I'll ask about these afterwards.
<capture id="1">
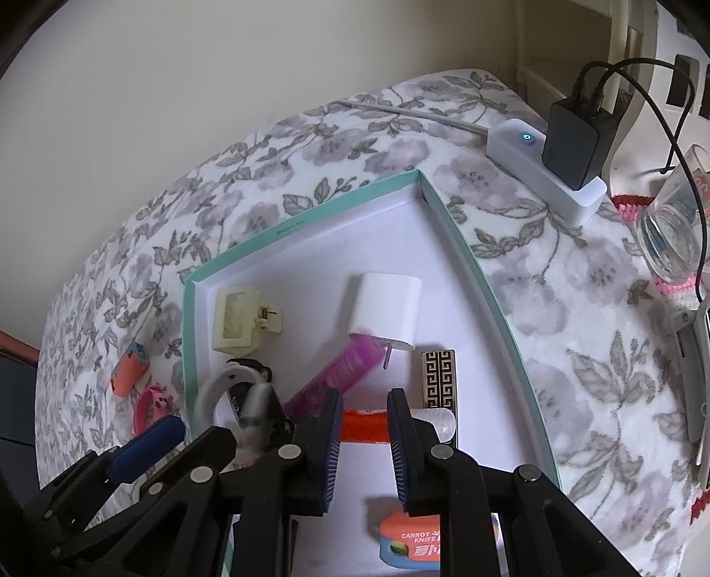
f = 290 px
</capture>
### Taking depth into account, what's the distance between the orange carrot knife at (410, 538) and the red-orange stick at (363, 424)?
Estimated: 0.076m.

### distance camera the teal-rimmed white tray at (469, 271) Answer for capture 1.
Roughly 0.186m from the viewpoint.

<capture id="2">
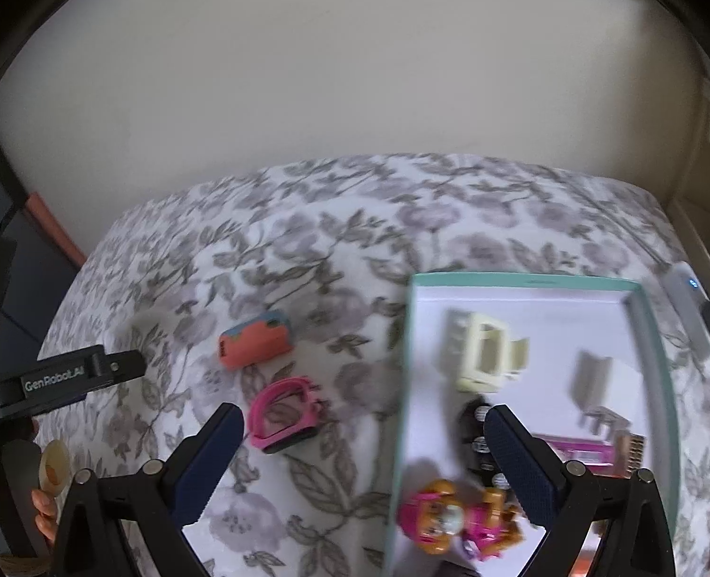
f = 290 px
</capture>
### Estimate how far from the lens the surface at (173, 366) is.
The depth is 0.267m.

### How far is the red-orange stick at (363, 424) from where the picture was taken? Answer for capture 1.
I'd say 0.148m.

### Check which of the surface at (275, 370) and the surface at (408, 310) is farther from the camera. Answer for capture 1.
The surface at (275, 370), I'd say.

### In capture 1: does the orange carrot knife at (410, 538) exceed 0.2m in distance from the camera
no

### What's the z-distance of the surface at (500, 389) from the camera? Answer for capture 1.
It's 0.158m away.

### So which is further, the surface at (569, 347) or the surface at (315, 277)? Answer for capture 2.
The surface at (315, 277) sits farther back.

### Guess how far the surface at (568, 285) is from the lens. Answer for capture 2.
0.204m, roughly.

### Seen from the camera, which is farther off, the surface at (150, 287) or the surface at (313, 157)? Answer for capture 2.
The surface at (313, 157) sits farther back.

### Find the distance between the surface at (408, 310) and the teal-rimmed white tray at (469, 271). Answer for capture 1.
That's roughly 0.054m.

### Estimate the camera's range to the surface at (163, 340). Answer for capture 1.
Estimated at 0.267m.

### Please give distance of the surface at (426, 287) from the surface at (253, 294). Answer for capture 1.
About 0.130m apart.

